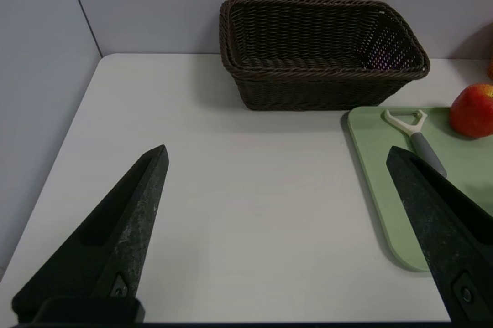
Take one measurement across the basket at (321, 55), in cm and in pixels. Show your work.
Real size ~ 29.3 cm
Edge pixels: (221, 55), (426, 55)
Size in pixels = 426 - 221 = 205 px
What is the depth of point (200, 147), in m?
0.43
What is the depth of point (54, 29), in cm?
42.7
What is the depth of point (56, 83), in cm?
43.5
